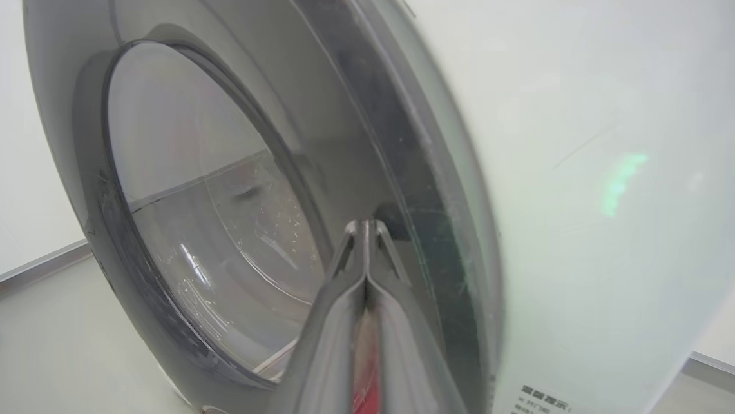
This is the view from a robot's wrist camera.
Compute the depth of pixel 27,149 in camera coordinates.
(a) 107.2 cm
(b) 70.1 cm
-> (b) 70.1 cm
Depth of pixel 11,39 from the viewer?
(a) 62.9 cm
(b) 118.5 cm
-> (a) 62.9 cm
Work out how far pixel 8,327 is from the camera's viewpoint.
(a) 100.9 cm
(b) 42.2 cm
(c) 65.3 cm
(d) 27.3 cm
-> (c) 65.3 cm
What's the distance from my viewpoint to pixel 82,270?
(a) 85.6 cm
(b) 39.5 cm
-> (a) 85.6 cm
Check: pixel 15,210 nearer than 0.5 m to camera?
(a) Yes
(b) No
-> (b) No
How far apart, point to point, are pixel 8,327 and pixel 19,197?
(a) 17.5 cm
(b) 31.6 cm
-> (b) 31.6 cm
